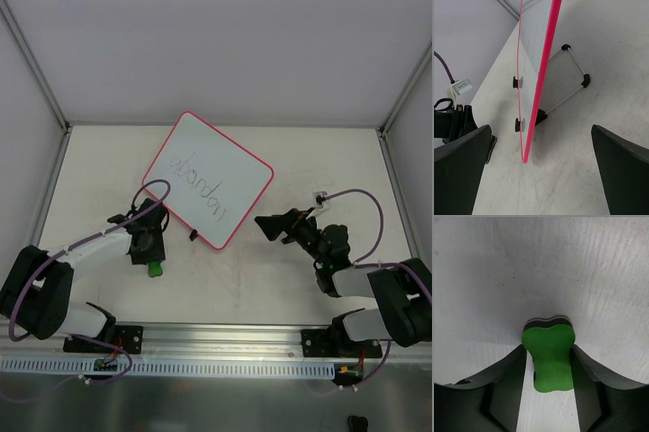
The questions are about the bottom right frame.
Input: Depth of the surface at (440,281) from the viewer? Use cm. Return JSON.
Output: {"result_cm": 13.0}
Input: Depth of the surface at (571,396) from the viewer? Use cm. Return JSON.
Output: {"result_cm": 19.4}
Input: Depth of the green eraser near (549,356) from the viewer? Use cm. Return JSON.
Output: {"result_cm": 13.8}
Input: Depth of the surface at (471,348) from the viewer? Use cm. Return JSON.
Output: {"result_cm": 16.2}
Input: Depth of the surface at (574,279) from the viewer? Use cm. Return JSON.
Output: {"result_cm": 12.6}
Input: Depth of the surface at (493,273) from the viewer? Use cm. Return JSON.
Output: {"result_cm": 12.6}
